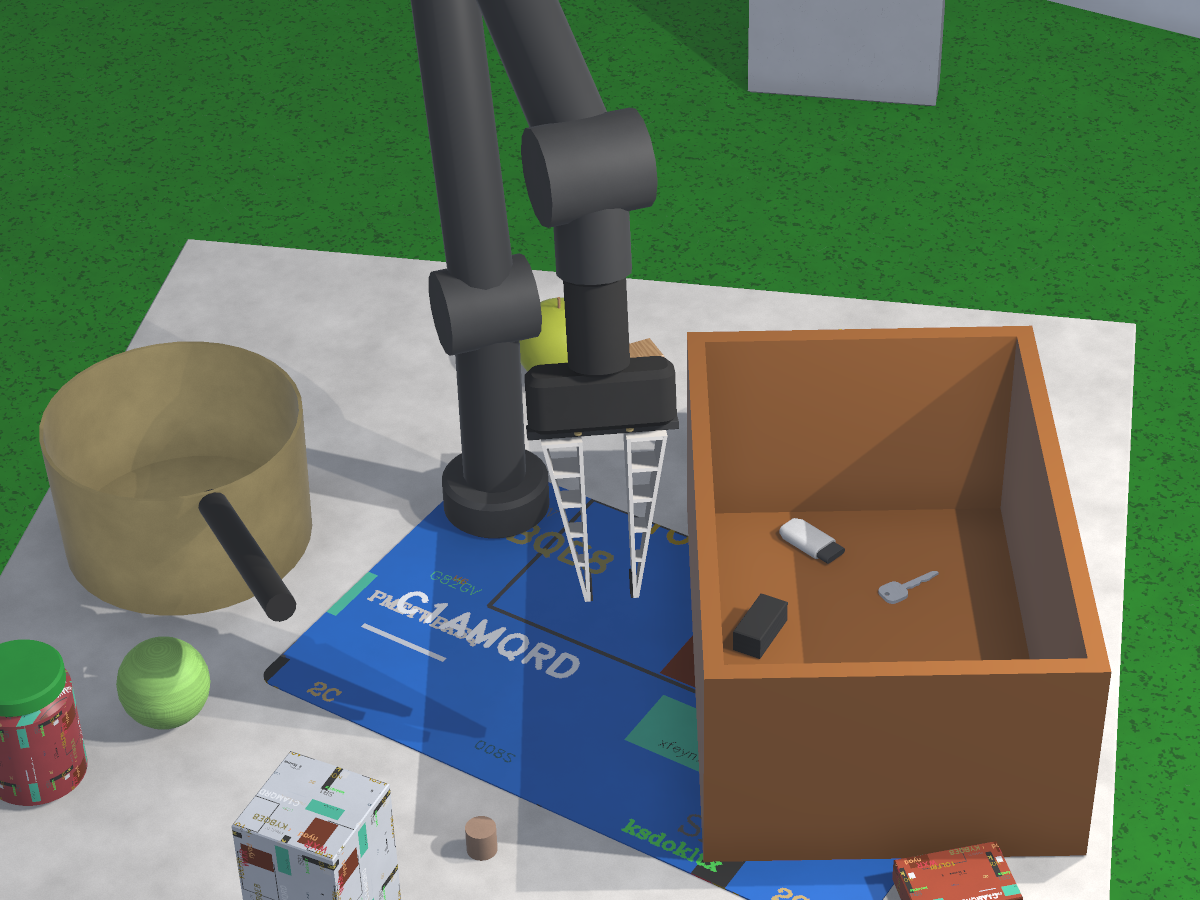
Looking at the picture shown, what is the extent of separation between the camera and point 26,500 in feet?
11.01

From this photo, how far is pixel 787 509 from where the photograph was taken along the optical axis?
205.8 cm

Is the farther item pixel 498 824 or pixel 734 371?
pixel 734 371

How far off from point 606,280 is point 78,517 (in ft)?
1.71

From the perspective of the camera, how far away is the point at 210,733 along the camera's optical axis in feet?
6.18

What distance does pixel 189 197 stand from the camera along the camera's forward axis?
391.4 centimetres

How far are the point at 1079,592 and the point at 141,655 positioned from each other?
0.66 m

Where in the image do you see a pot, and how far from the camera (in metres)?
[179, 449], 2.126 metres

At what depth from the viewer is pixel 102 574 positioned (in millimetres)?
1979

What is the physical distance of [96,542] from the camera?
195.8 centimetres

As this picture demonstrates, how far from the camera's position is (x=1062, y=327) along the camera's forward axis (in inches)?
88.75

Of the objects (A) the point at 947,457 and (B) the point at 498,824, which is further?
(A) the point at 947,457

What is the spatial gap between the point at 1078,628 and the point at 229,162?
250.7 centimetres

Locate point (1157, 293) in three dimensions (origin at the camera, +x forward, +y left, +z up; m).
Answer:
(3.665, -0.783, 0.220)

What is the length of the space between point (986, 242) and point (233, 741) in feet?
6.99

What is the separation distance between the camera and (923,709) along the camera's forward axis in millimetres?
1686

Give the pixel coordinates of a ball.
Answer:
(163,682)

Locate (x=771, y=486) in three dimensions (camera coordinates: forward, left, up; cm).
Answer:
(204.3, -13.4, -2.9)

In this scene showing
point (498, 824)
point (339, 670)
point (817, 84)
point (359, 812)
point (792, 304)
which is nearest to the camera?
point (359, 812)
